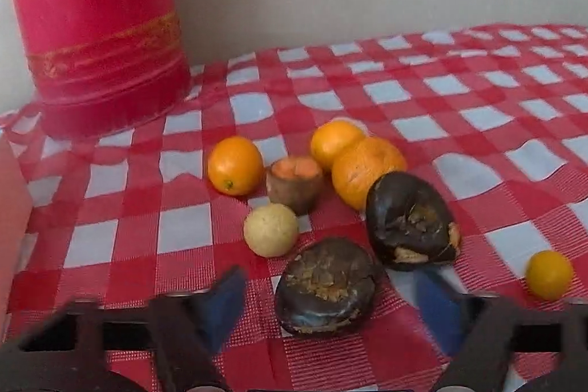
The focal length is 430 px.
Prompt: Give your best guess for how wide the dark shrivelled fruit at (326, 286) is. Use millimetres.
Response: Around 43 mm.

Prompt: What depth would a depth sensor at the camera report for the dark shrivelled fruit at (326, 286)? Use millimetres.
Response: Around 152 mm.

